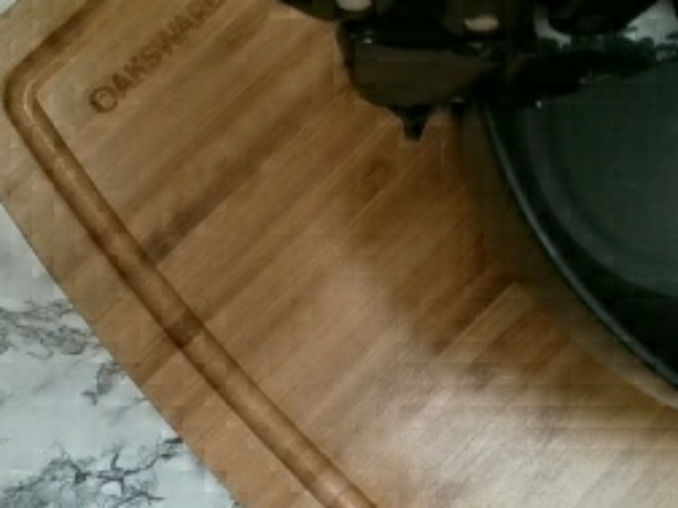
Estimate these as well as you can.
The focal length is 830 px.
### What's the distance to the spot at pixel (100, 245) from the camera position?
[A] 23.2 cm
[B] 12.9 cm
[A] 23.2 cm

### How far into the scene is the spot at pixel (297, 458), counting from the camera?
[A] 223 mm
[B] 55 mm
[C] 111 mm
[A] 223 mm

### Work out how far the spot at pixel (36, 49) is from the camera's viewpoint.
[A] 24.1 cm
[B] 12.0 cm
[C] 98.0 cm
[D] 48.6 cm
[A] 24.1 cm

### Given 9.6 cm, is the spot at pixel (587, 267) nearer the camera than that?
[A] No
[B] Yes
[A] No

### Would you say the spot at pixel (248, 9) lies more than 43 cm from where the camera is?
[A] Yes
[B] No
[B] No

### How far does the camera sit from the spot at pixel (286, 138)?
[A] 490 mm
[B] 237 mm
[B] 237 mm

